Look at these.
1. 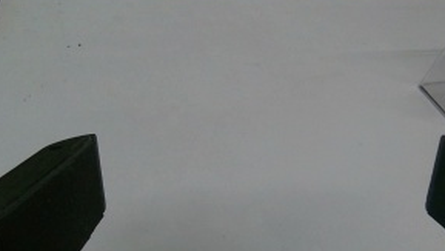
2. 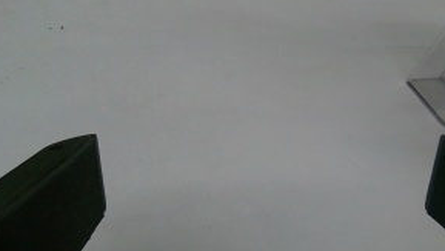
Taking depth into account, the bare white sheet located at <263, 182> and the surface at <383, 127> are 120 mm apart.
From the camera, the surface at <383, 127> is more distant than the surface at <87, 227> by 175 mm.
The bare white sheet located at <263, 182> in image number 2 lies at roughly 206 mm from the camera.
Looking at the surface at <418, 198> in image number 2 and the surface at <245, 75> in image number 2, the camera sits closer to the surface at <418, 198> in image number 2.
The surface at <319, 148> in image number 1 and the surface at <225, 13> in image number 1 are 180 mm apart.
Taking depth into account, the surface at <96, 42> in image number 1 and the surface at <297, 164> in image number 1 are 190 mm apart.
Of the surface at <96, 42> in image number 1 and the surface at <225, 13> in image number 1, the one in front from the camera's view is the surface at <96, 42> in image number 1.
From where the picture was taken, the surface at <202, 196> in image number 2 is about 193 mm away.
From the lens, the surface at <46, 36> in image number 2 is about 260 mm away.
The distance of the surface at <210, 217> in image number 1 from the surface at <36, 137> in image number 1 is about 120 mm.
